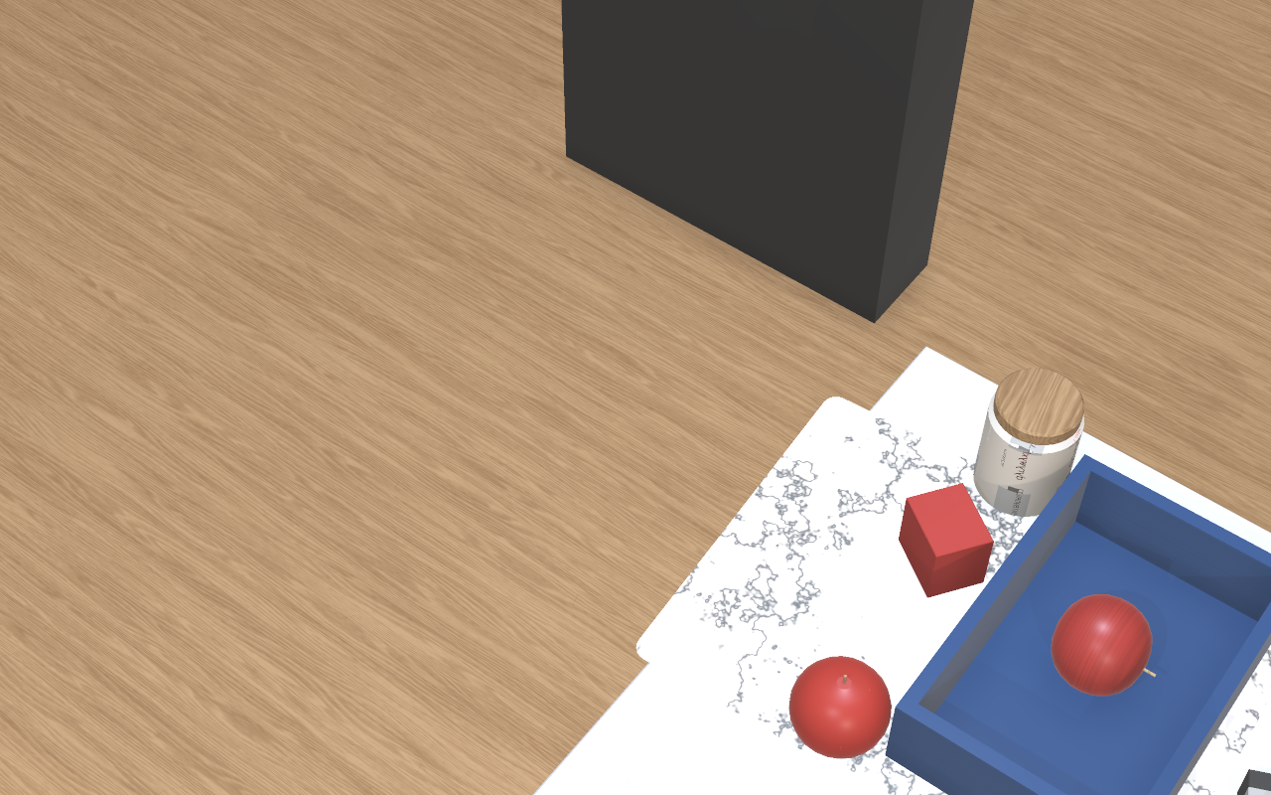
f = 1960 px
Depth-wise, which is further back, the box seen at (945, 540) or the surface at (1102, 427)? Answer: The surface at (1102, 427)
I'd like the distance from the camera to the surface at (1038, 754). (in feet) Round it. Spell it out. Answer: Five feet
Which is at less depth: the surface at (434, 463) or the jar seen at (1029, 440)? Answer: The jar seen at (1029, 440)
How far apart are the surface at (1102, 427) and the box seen at (945, 540) in real space, point to point? (in feet) Round it. Spell it out. Answer: Four feet
What distance is the surface at (1040, 529) from the camera at? (in feet) Round it. Spell it out. Answer: Five feet
